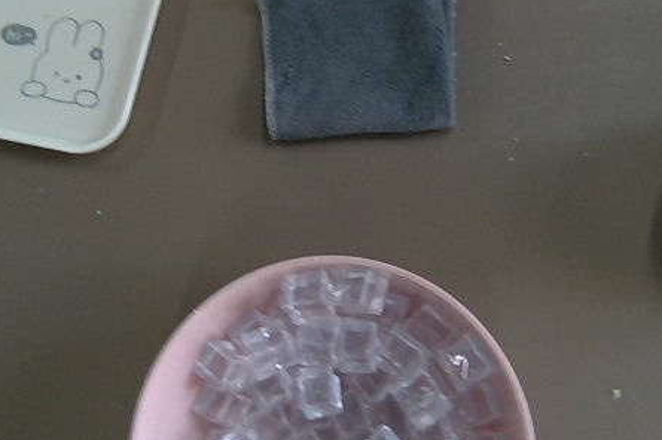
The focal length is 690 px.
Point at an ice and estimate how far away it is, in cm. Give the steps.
Position in the image: (317, 382)
Opposite edges: (316, 365), (321, 417)
Size in the image = sqrt((321 - 316)^2 + (417 - 365)^2) = 52 px
True size ≈ 2.9 cm
Distance = focal length * true size / size in the image = 690 * 2.9 / 52 = 38.5 cm
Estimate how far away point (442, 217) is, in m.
0.440
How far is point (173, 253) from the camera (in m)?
0.460
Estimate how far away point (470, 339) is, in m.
0.342
